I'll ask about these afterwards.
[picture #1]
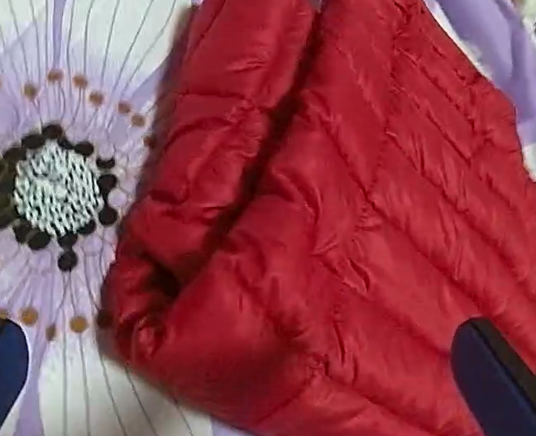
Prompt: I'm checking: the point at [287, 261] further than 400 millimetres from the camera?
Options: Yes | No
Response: No

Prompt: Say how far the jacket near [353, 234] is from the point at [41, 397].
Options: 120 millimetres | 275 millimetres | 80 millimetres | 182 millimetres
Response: 120 millimetres

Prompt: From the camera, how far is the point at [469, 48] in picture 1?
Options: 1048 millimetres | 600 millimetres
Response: 600 millimetres

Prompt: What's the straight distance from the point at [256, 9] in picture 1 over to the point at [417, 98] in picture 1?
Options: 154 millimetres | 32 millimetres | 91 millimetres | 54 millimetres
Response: 91 millimetres

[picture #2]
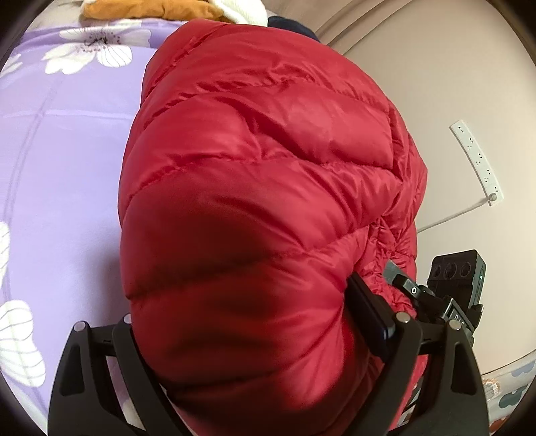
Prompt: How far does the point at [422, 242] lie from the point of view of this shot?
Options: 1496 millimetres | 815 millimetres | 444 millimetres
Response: 815 millimetres

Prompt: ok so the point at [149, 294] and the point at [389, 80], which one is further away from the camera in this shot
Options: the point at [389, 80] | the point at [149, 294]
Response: the point at [389, 80]

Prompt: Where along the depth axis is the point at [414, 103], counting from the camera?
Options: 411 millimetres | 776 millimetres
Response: 776 millimetres

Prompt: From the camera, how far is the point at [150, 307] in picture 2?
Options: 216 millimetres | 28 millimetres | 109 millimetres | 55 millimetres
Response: 55 millimetres

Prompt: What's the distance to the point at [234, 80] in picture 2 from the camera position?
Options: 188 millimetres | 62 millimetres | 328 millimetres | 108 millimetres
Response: 62 millimetres

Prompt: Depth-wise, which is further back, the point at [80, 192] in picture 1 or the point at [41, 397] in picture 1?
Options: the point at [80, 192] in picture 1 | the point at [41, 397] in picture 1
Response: the point at [80, 192] in picture 1

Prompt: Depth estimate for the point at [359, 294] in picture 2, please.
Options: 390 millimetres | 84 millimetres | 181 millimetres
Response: 84 millimetres

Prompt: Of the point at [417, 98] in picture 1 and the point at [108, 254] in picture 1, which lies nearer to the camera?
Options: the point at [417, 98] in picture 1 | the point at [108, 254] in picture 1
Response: the point at [108, 254] in picture 1

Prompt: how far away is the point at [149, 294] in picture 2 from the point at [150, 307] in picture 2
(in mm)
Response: 5 millimetres

